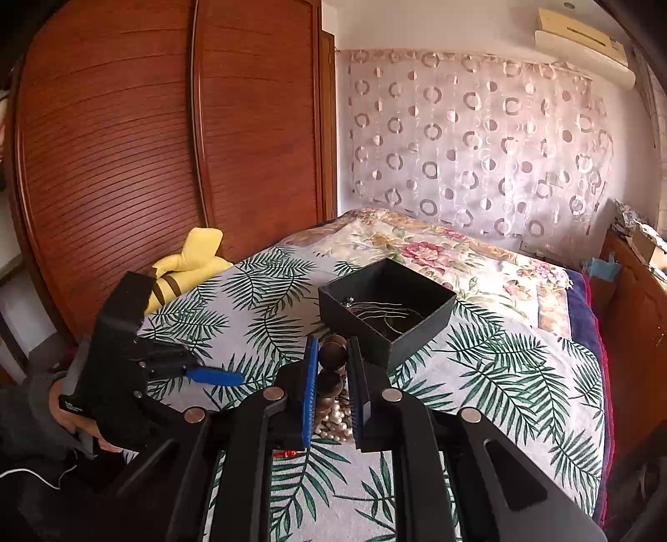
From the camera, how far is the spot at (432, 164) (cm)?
It's roughly 179.2 centimeters from the lens.
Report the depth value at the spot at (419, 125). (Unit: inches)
Approximately 66.7 inches.
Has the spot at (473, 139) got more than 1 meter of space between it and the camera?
Yes
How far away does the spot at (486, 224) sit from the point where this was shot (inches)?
Looks like 68.9 inches.
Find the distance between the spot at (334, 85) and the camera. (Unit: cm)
183.6 centimeters or so.
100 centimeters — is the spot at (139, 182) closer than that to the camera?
Yes
